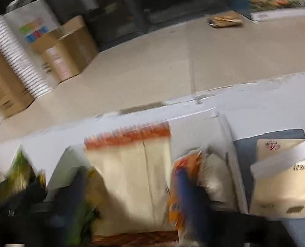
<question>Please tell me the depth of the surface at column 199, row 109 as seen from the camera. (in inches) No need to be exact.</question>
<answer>Depth: 12 inches.</answer>
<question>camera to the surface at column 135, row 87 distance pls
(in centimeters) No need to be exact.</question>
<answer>Depth: 39 centimeters.</answer>
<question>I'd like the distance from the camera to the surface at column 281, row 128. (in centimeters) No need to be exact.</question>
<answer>The camera is 30 centimeters from the surface at column 281, row 128.</answer>
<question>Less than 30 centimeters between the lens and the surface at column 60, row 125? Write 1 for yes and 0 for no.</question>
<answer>0</answer>
